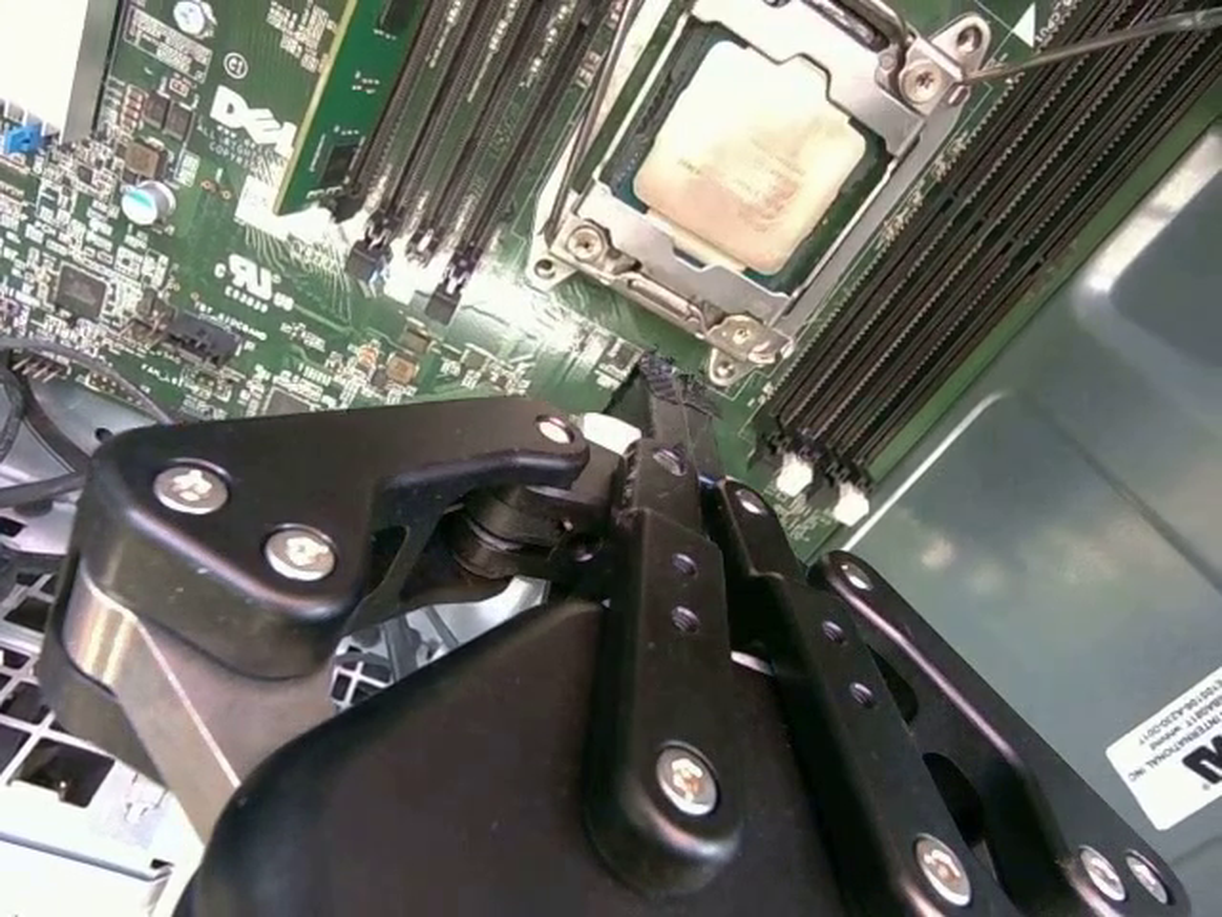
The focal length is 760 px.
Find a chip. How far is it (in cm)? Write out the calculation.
Location: (753, 153)
Edge pixels: (675, 109), (826, 209)
Span in the image = √((826 − 675)² + (209 − 109)²) = 181 px
Real span ≈ 4.2 cm
Distance from the camera = focal length × real span / span in the image = 760 × 4.2 / 181 = 17.6 cm
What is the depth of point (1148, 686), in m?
0.14
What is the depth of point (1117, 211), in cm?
18.6
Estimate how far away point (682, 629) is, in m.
0.08
